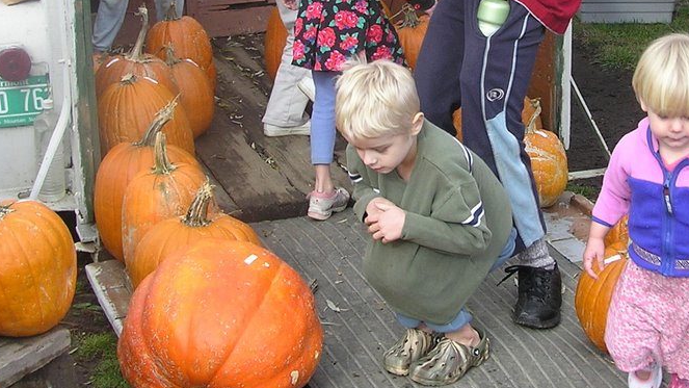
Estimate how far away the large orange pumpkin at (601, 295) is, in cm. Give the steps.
Opposite edges: (618, 253), (596, 348)
Real span ≈ 30.8 cm
Apparent span = √((618 − 596)² + (348 − 253)²) = 98 px
Focal length ≈ 1160 px
Depth = focal length × real span / apparent span = 1160 × 30.8 / 98 = 364.6 cm
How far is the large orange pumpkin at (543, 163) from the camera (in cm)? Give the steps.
Opposite edges: (537, 129), (557, 202)
Real span ≈ 31.1 cm
Apparent span = √((557 − 537)² + (202 − 129)²) = 76 px
Depth = focal length × real span / apparent span = 1160 × 31.1 / 76 = 474.7 cm
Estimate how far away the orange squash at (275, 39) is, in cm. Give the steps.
Opposite edges: (278, 12), (266, 74)
Real span ≈ 33.5 cm
Apparent span = √((278 − 266)² + (74 − 12)²) = 63 px
Depth = focal length × real span / apparent span = 1160 × 33.5 / 63 = 616.8 cm
